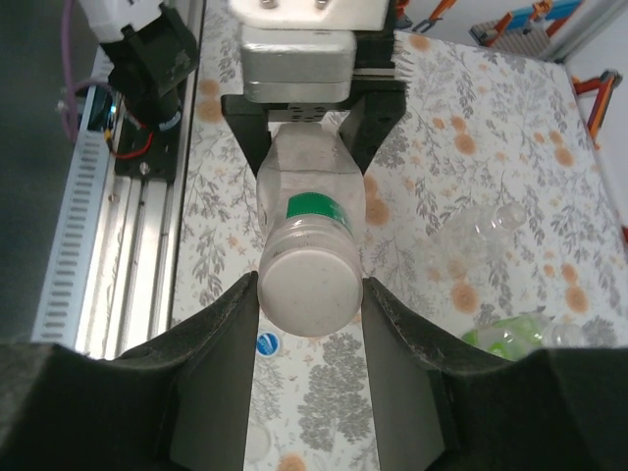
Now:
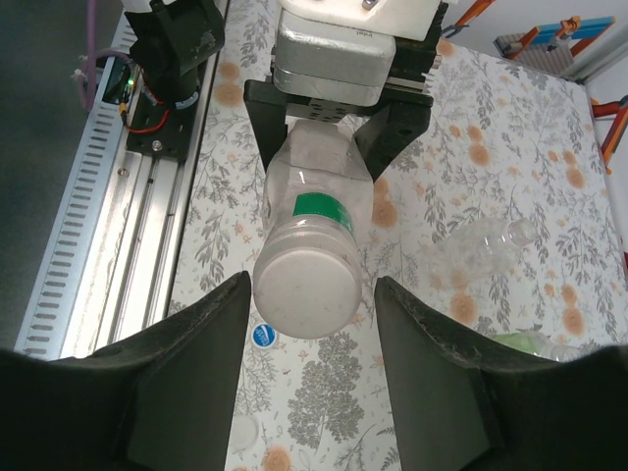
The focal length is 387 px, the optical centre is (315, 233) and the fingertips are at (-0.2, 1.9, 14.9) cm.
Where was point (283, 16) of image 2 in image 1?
[241, 30]
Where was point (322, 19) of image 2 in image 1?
[279, 26]
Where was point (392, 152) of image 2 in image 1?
[376, 141]
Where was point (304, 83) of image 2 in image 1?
[273, 91]
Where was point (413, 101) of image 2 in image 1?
[387, 88]
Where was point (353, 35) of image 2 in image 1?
[312, 37]
